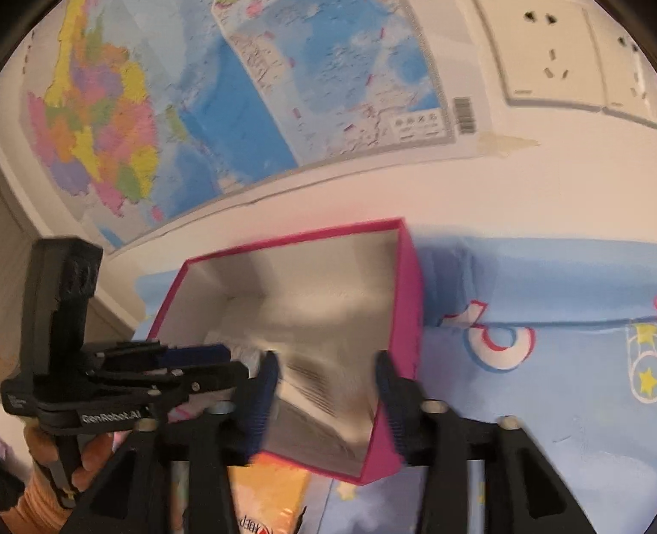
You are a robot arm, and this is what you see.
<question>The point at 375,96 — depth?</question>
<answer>15.8 centimeters</answer>
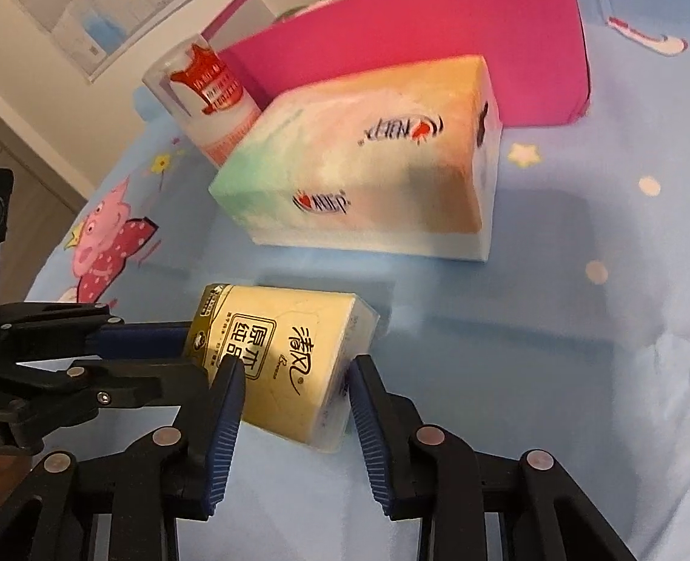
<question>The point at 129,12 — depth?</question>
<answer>39.6 centimeters</answer>
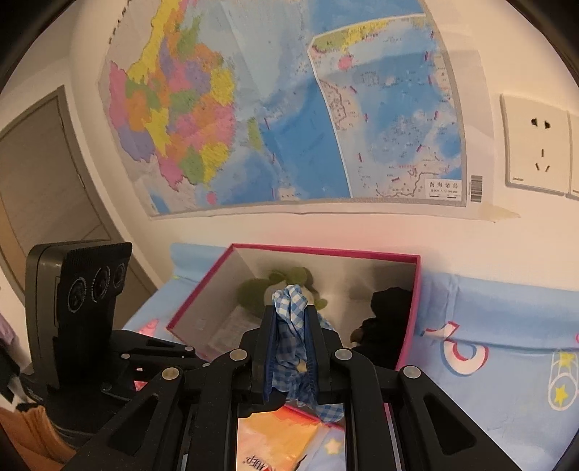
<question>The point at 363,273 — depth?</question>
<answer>25.7 centimeters</answer>
